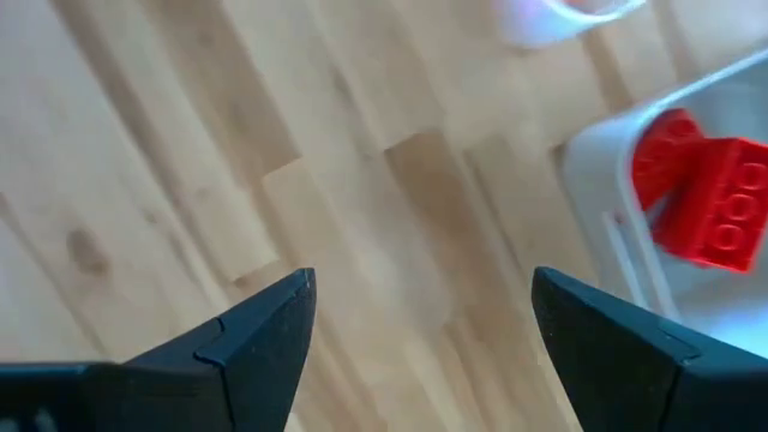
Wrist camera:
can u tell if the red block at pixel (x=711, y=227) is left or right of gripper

right

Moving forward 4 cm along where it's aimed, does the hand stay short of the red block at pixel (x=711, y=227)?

yep

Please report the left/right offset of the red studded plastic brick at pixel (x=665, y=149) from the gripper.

right by 14.0 cm

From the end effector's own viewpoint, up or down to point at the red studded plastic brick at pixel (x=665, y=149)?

up

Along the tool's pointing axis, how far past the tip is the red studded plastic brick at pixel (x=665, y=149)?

11.8 cm

